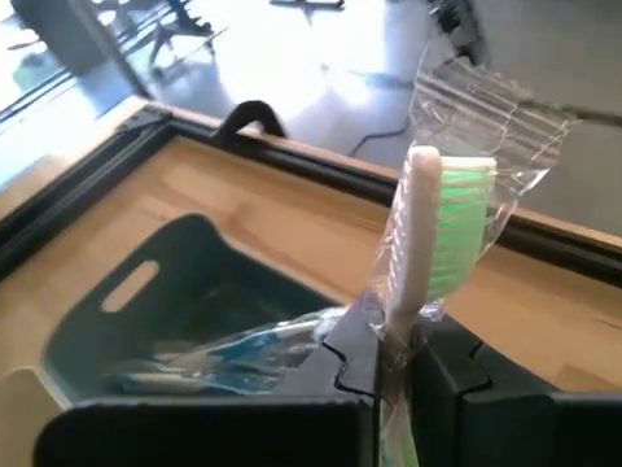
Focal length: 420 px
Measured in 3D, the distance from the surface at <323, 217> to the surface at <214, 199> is 13.6 cm.
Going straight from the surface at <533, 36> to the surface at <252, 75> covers 152.6 cm.
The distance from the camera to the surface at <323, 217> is 40.1 cm.
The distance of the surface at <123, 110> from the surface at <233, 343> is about 51.0 cm.
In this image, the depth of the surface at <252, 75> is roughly 248.1 cm.
